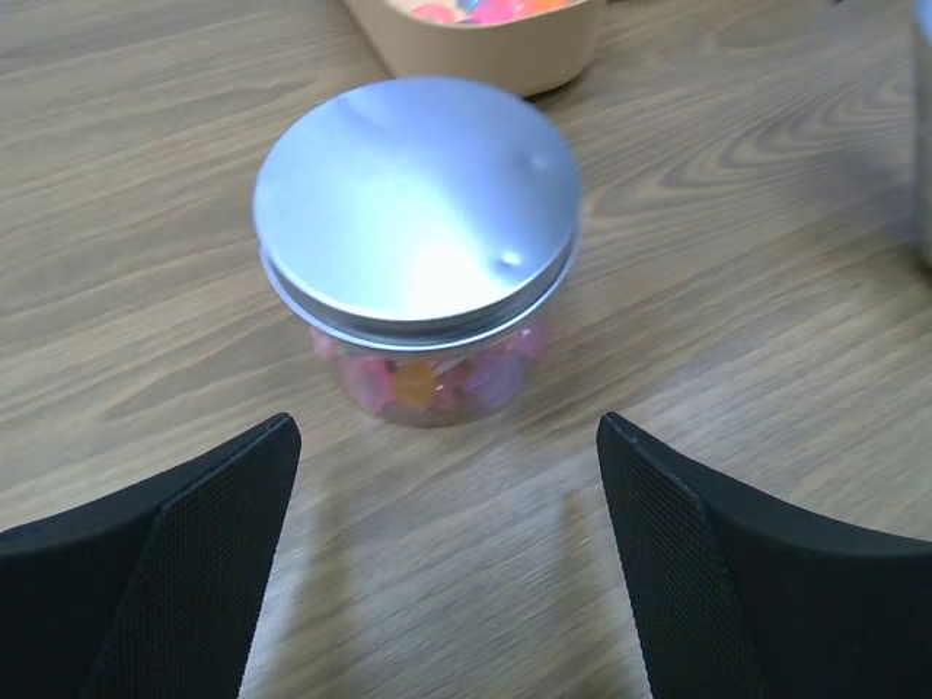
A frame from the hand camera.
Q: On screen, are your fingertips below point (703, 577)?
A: No.
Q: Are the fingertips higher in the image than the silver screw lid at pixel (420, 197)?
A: No.
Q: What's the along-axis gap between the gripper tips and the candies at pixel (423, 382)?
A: Roughly 1.8 cm.
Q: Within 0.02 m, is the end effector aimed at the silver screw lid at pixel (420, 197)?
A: No.
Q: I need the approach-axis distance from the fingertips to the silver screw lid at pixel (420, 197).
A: Roughly 3.9 cm.
